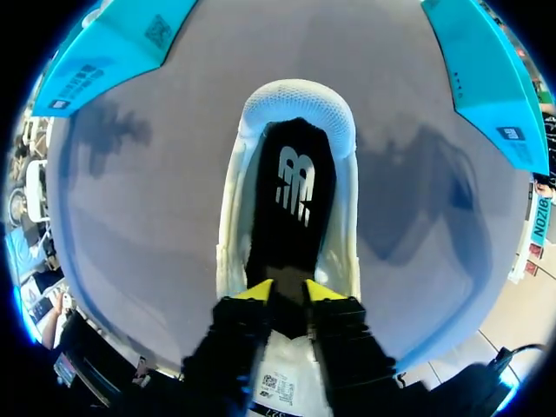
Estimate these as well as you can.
[request] If you measured straight from the surface at (145, 125) to the surface at (407, 291) with a ruler, what would you get?
1: 62.7 centimetres
2: 28.3 centimetres
3: 42.1 centimetres
4: 93.4 centimetres
[reply] 3
[request] Calculate the distance from the surface at (351, 90) to the surface at (426, 151).
1: 11.8 centimetres
2: 5.5 centimetres
[reply] 1
[request] Compute the depth of the surface at (145, 125) in camera coordinates.
1: 15.0 centimetres
2: 6.9 centimetres
[reply] 1
[request] Is the surface at (407, 291) located more distant from the camera compared to the surface at (351, 90)?
1: No
2: Yes
[reply] 2
[request] In this picture, how far from the camera is the surface at (381, 134)?
1: 31.9 centimetres
2: 16.5 centimetres
3: 8.5 centimetres
[reply] 2
